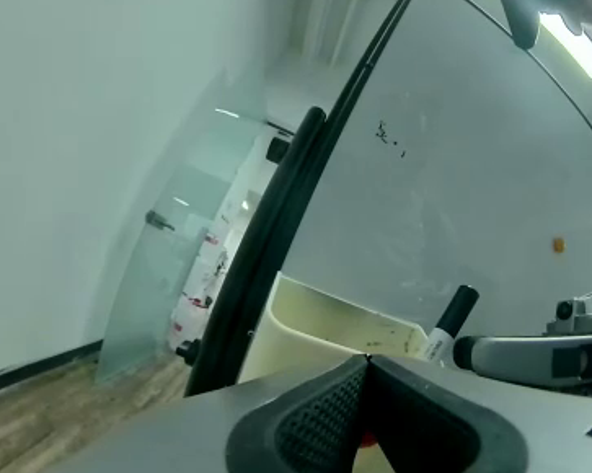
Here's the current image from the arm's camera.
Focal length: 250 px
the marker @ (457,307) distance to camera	5.7 inches
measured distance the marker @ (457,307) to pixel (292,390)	5.5 inches
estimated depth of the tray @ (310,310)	6.8 inches
